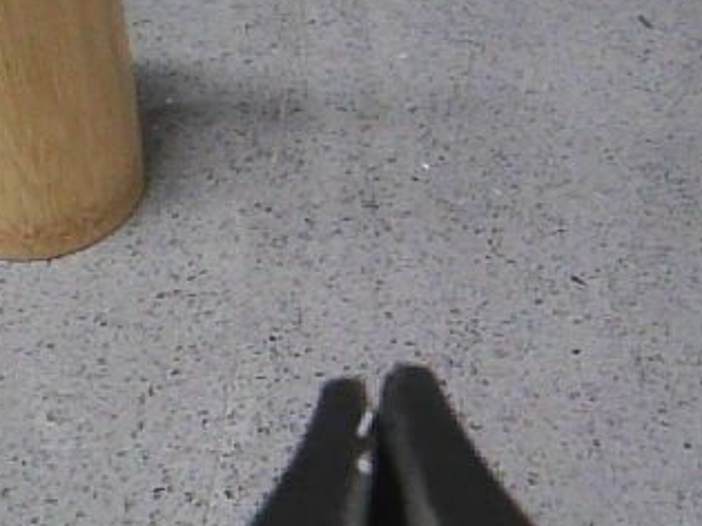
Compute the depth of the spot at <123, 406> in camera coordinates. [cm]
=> Approx. 37.3 cm.
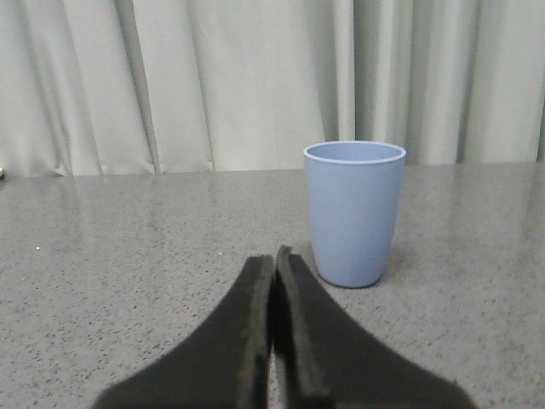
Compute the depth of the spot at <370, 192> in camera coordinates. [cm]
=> Approx. 30.1 cm.
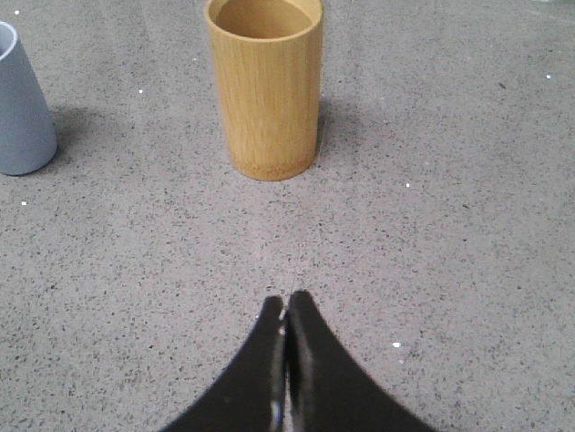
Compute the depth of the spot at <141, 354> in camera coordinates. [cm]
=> Approx. 28.6 cm.
